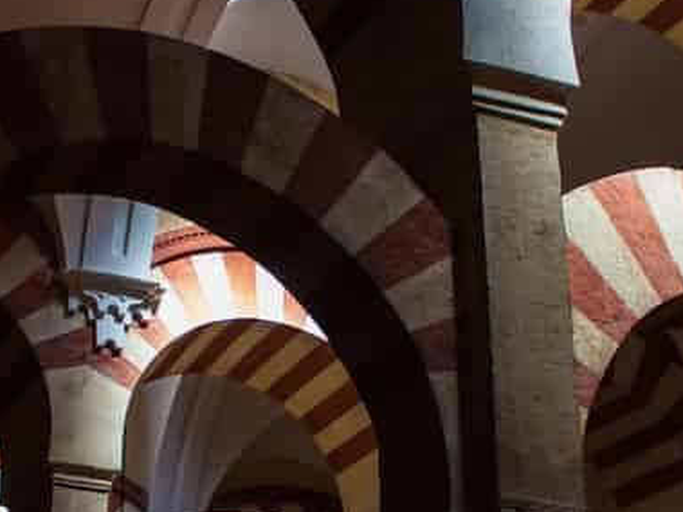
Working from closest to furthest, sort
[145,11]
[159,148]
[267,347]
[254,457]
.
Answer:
[159,148]
[145,11]
[267,347]
[254,457]

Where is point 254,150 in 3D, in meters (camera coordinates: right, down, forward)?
(-0.24, -0.29, 4.79)

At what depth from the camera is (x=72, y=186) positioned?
4.83m

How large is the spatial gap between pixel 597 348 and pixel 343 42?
4.24ft

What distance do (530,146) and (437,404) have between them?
2.72ft

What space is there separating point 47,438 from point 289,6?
98.1 inches

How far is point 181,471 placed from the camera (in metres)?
11.6

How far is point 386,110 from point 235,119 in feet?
2.51

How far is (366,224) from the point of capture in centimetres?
485

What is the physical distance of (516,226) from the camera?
193 inches

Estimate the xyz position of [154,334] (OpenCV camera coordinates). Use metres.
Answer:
(-0.88, 0.37, 8.05)

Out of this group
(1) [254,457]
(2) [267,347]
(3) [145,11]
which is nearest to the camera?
(3) [145,11]

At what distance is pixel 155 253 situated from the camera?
856 cm

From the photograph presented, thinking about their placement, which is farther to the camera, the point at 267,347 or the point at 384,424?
the point at 267,347

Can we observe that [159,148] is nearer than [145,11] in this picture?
Yes

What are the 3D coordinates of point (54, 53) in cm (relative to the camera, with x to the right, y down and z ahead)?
(-76, -54, 453)

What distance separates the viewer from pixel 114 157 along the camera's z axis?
15.4 feet

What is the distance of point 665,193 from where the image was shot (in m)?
5.66

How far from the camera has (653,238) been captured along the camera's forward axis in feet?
18.3

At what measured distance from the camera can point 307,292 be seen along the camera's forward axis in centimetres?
505

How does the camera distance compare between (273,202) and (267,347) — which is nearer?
(273,202)

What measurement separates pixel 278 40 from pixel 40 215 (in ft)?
5.30

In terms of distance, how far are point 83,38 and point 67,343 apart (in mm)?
3152
